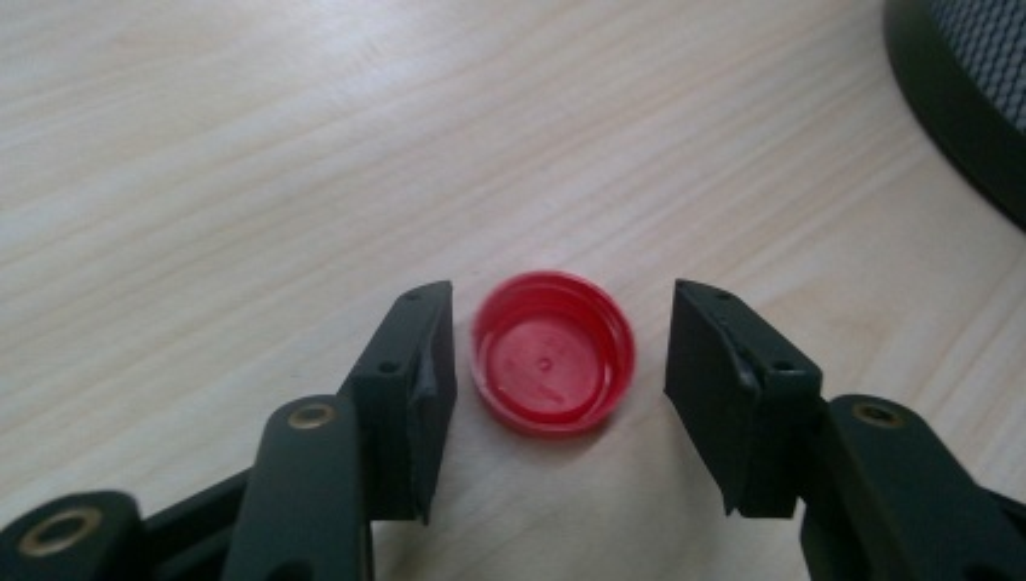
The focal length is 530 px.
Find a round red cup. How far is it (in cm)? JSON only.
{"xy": [550, 332], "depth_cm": 11.6}
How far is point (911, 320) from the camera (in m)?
0.127
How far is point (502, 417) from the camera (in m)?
0.105
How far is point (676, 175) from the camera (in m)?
0.141
